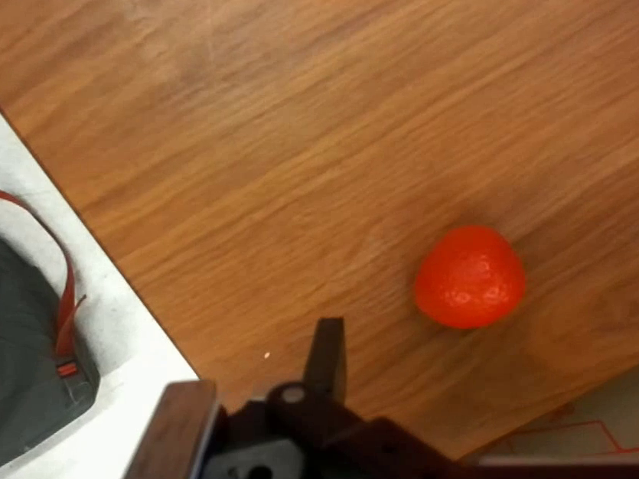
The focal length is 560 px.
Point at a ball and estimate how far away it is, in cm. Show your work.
Location: (471, 277)
Edges: (438, 322), (505, 239)
Span in pixels = √((505 − 438)² + (322 − 239)²) = 107 px
Physical span ≈ 4.5 cm
Distance from the camera = focal length × physical span ÷ span in pixels = 560 × 4.5 ÷ 107 = 23.6 cm
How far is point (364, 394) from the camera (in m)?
0.279
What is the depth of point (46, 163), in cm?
24.1
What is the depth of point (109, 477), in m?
1.094
